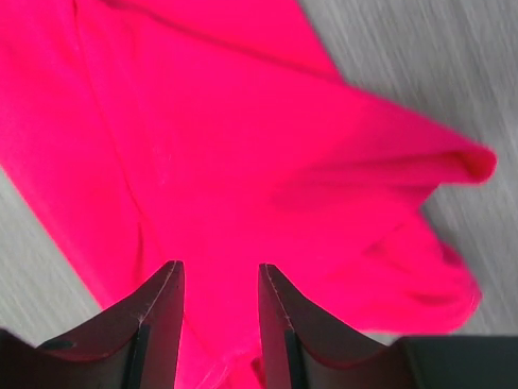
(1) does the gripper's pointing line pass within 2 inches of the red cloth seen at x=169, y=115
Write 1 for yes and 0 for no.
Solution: 1
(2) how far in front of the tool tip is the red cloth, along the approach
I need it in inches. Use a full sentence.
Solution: The forward distance from the fingertips along the approach axis to the red cloth is 4.0 inches.
